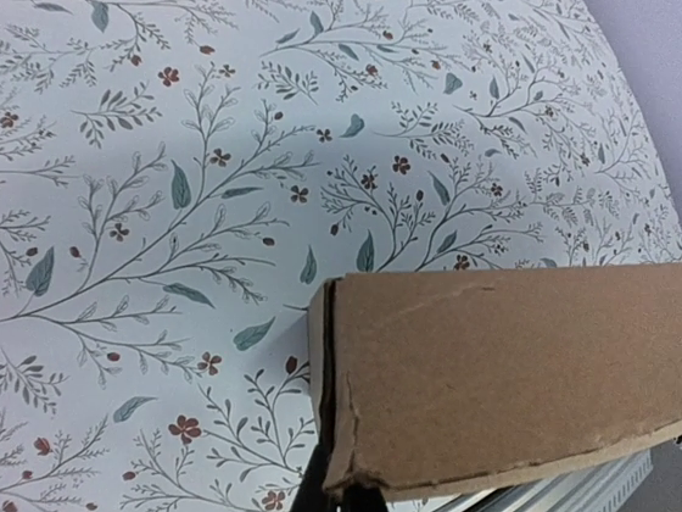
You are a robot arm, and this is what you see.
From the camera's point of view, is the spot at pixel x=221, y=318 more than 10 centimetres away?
yes
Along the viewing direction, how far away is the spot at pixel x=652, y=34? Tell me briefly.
52.8 centimetres or so.
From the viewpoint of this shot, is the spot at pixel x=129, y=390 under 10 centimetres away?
no
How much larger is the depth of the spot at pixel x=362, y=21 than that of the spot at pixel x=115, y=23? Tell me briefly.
Looks like 8.8 centimetres.
